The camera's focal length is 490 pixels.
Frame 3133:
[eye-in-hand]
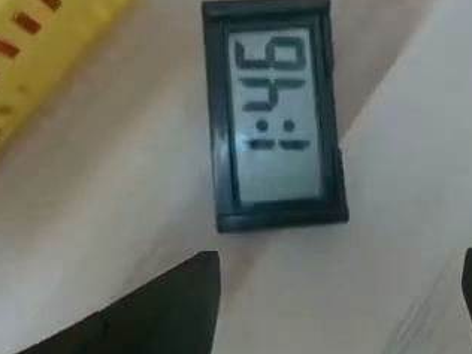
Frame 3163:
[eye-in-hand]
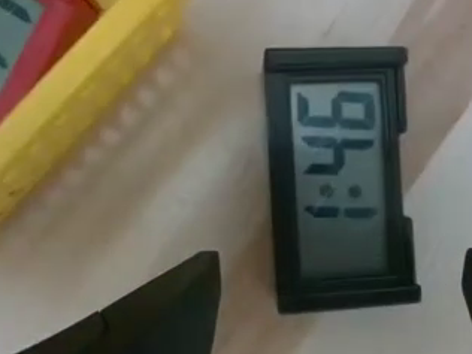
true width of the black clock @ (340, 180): 32 mm
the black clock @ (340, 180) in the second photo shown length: 62 mm
